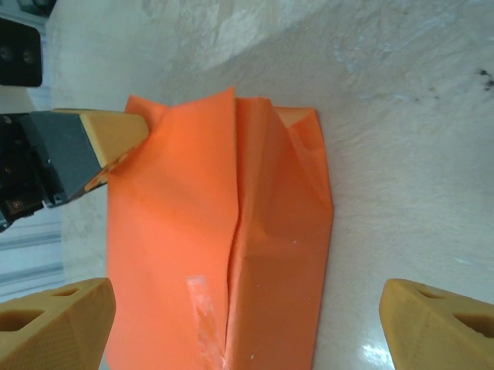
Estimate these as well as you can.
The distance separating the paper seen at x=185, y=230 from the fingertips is 6.4 cm.
